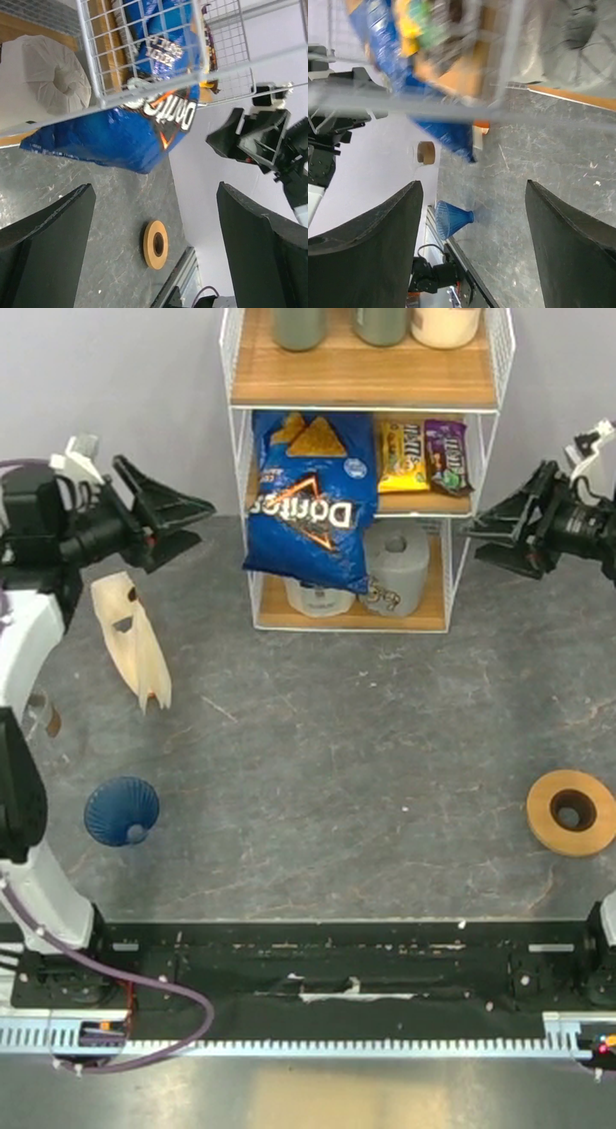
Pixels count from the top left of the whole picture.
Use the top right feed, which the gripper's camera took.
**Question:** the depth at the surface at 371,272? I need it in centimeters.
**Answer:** about 7.9 cm

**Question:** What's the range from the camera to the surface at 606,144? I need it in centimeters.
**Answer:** about 34.2 cm

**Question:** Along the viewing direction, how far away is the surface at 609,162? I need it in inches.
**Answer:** about 13.3 in

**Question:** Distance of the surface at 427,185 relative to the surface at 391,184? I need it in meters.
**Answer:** about 0.129 m

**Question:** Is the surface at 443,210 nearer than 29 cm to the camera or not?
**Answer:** no

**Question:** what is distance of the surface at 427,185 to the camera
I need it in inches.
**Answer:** about 40.2 in

